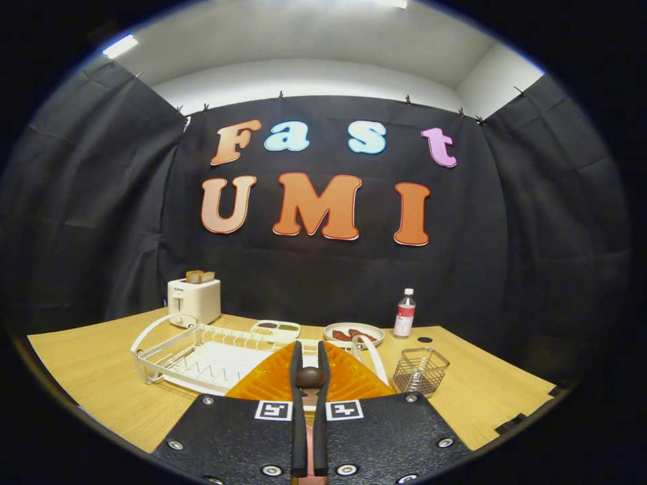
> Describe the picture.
A fisheye view shows a gripper over a wooden table with a toaster, a white dish rack, dishes of food, a bottle and a wire basket, in front of a black curtain with colourful letters.
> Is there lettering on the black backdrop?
Yes, large colourful letters are fixed to the black backdrop.
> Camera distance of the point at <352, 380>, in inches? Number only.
3.3
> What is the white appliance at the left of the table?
It is a toaster with bread sticking out of the top.
